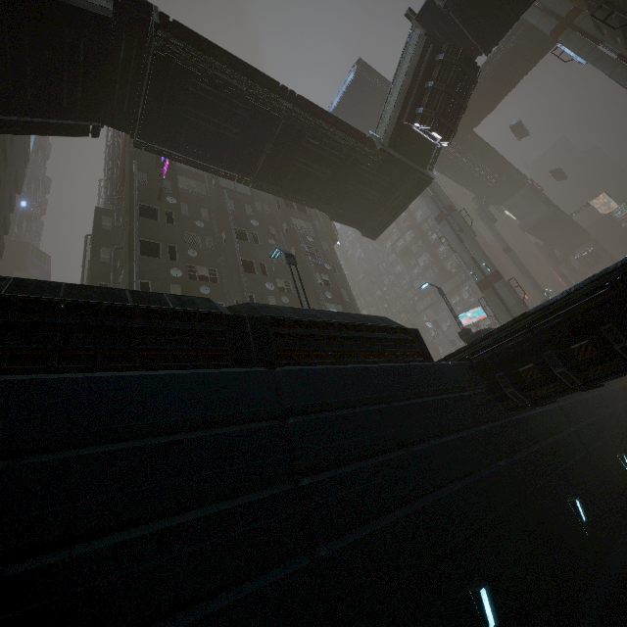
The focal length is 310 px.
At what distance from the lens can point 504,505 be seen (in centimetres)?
708

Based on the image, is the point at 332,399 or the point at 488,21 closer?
the point at 332,399

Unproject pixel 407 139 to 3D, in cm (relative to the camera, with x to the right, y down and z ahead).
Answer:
(596, -1108, 1997)

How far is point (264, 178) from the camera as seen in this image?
61.4 ft

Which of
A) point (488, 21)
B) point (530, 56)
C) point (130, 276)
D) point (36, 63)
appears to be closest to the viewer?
point (36, 63)

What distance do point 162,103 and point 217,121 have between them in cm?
247

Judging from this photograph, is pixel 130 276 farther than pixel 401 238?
No

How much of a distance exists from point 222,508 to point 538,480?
8.62m

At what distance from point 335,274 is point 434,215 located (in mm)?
14389

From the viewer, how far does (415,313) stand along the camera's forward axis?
5809 cm

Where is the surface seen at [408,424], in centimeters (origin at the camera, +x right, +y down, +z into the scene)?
(205, 241, 679)

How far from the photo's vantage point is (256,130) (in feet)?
53.1

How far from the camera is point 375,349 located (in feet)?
27.3

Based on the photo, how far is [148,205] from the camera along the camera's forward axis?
19422 mm

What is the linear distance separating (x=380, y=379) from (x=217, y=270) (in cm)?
1722

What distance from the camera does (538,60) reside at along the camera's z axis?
32906 mm

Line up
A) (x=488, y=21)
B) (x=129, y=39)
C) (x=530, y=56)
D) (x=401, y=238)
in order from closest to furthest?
(x=129, y=39) → (x=488, y=21) → (x=530, y=56) → (x=401, y=238)

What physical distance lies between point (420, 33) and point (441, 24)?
124cm

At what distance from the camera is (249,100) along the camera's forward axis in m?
14.9

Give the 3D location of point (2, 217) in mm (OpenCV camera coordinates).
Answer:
(-27192, -8436, 27406)

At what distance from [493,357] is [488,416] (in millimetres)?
1683

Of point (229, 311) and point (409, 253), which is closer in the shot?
point (229, 311)

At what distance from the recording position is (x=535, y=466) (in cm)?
867
